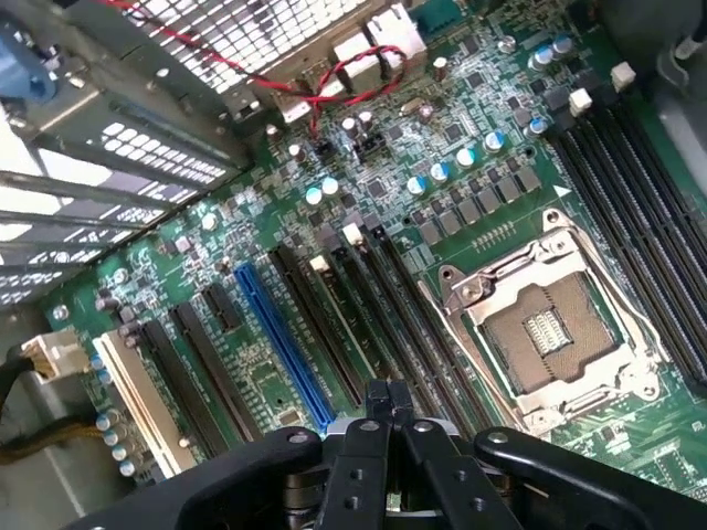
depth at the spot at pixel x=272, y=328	214 millimeters.
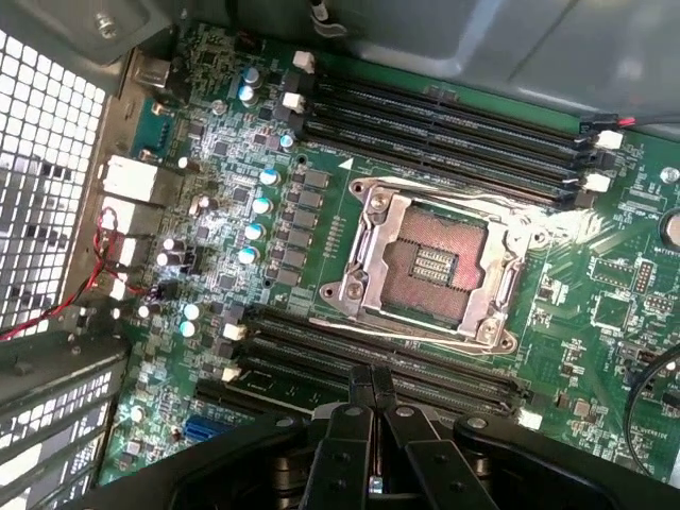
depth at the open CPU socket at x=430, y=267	210 millimeters.
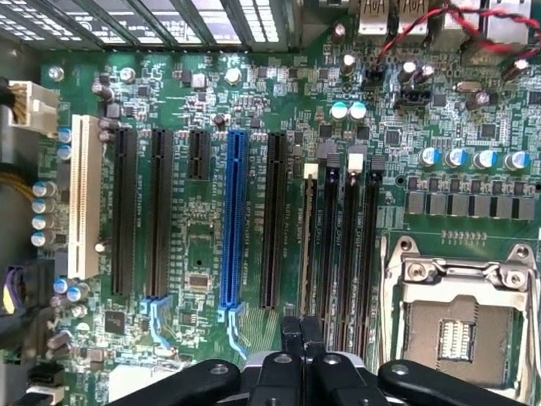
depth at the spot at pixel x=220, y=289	209 millimeters.
